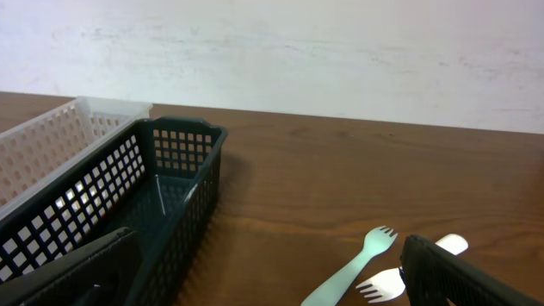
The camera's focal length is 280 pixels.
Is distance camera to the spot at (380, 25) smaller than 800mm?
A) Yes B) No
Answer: A
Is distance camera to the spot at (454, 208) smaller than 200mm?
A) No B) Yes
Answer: A
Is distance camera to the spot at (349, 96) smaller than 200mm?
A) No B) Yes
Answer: A
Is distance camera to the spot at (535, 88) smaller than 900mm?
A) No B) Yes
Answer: B
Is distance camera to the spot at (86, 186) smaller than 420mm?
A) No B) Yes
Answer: B
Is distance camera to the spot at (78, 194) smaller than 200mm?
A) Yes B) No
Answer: B
